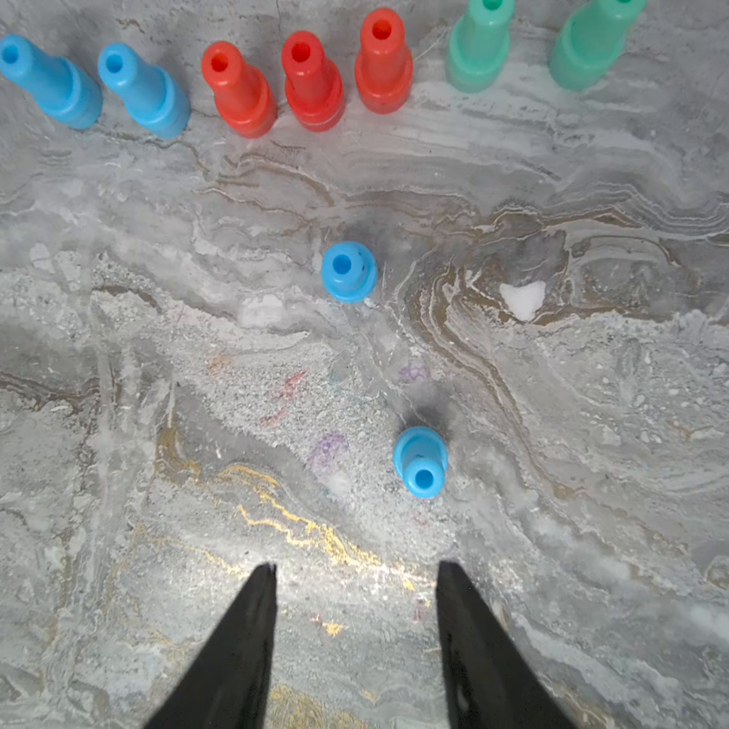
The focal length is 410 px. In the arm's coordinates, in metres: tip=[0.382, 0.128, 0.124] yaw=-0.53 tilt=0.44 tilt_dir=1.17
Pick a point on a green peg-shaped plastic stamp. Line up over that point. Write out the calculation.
Green peg-shaped plastic stamp: at (590, 41)
Where the gripper would land: (376, 455)
Error right in the picture ~ 0.087 m
Error up in the picture ~ 0.169 m
Picture right, in the arm's axes = (cos(yaw), sin(yaw)) = (cos(-0.53), sin(-0.53)) = (0.863, -0.506)
Picture up, in the arm's axes = (-sin(yaw), cos(yaw)) = (0.506, 0.863)
Move = error right * picture right + error up * picture up = 0.087 * (0.863, -0.506) + 0.169 * (0.506, 0.863) = (0.161, 0.102) m
Target = tip + move = (0.382, 0.128) + (0.161, 0.102) = (0.543, 0.230) m
Distance to move = sqrt(0.161**2 + 0.102**2) = 0.191 m
Lined up before the move (within 0.02 m)? 0.191 >= 0.02, so no
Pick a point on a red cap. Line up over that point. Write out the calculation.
Red cap: at (246, 104)
Where the gripper would land: (376, 455)
Error right in the picture ~ -0.058 m
Error up in the picture ~ 0.152 m
Picture right, in the arm's axes = (cos(yaw), sin(yaw)) = (cos(-0.53), sin(-0.53)) = (0.863, -0.506)
Picture up, in the arm's axes = (-sin(yaw), cos(yaw)) = (0.506, 0.863)
Move = error right * picture right + error up * picture up = -0.058 * (0.863, -0.506) + 0.152 * (0.506, 0.863) = (0.027, 0.161) m
Target = tip + move = (0.382, 0.128) + (0.027, 0.161) = (0.409, 0.289) m
Distance to move = sqrt(0.027**2 + 0.161**2) = 0.163 m
Lined up before the move (within 0.02 m)? 0.163 >= 0.02, so no
